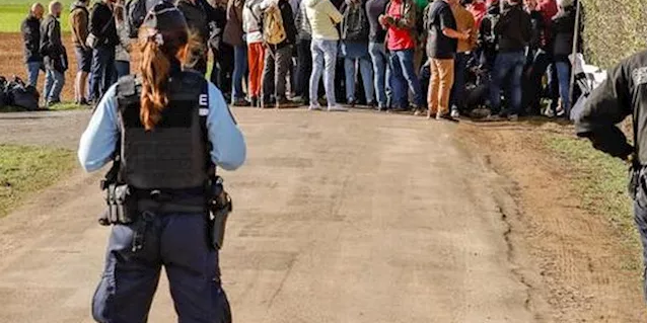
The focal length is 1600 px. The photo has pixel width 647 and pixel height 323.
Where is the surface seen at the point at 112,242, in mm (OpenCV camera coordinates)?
(-919, 353, 6986)

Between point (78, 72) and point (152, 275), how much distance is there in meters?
18.4

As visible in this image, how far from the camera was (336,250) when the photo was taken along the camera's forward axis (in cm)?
1229

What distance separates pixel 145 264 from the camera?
6.97 metres

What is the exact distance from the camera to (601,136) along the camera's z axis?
773 cm

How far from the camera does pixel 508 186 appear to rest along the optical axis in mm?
16185

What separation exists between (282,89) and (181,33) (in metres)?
15.5

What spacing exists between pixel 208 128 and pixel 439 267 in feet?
17.0

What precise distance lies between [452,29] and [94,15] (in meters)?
5.80

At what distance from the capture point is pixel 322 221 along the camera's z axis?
13566 millimetres

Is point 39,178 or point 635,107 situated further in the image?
point 39,178

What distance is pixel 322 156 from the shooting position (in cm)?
1748

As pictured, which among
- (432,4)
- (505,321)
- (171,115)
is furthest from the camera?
(432,4)

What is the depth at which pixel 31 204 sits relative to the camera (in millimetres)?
15118

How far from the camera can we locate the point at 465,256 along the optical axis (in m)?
12.4

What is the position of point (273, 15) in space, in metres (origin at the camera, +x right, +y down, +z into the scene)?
(-0.68, -1.97, 21.69)

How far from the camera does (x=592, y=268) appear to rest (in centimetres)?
1237

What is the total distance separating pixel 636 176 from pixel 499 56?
14047mm

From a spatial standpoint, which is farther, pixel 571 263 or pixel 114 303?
pixel 571 263

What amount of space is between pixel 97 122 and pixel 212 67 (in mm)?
18984

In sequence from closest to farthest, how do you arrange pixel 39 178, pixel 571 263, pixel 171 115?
pixel 171 115, pixel 571 263, pixel 39 178

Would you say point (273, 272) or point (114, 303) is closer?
point (114, 303)

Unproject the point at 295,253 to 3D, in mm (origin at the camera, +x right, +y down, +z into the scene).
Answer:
(-211, 698, 12128)
